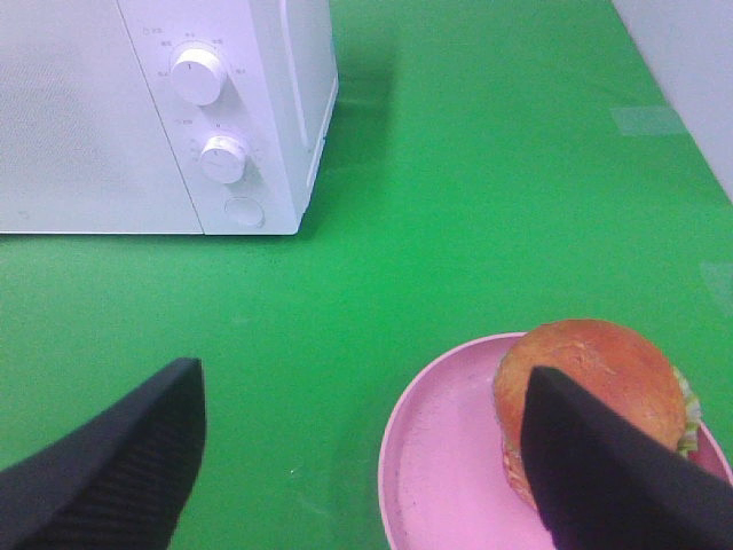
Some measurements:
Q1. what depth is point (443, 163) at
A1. 61.5 cm

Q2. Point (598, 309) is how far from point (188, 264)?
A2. 36.5 cm

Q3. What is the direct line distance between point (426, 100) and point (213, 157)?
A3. 33.2 cm

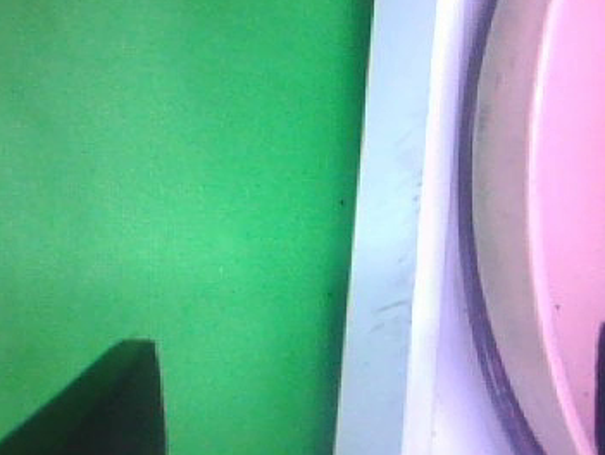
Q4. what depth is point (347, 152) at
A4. 23.8 cm

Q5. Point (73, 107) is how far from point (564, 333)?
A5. 12.9 cm

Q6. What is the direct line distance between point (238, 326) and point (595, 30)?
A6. 11.8 cm

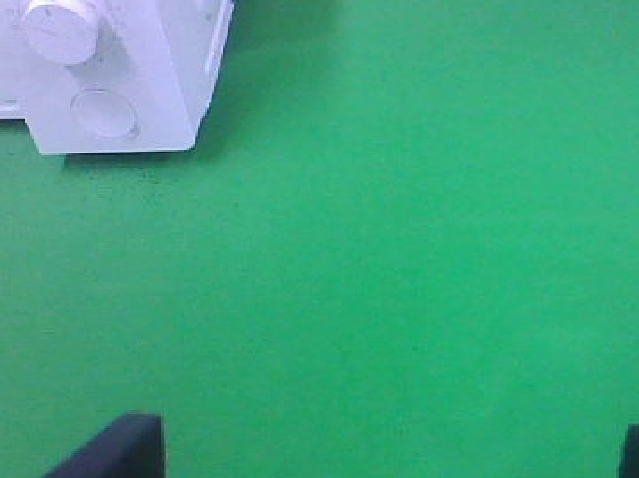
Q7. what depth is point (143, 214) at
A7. 52.1 cm

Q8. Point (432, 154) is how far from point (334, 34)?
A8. 14.4 cm

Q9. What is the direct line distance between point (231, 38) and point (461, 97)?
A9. 17.4 cm

